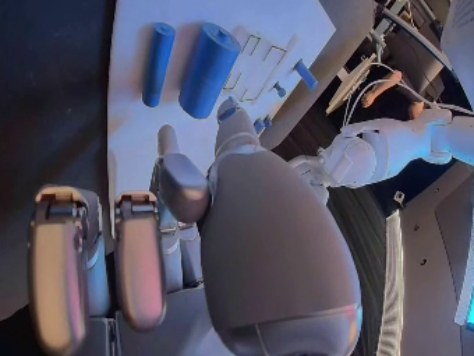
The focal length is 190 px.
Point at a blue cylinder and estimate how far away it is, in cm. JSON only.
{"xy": [215, 52], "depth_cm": 11.9}
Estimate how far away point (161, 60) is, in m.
0.113
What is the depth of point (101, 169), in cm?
17.0
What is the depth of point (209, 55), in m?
0.122
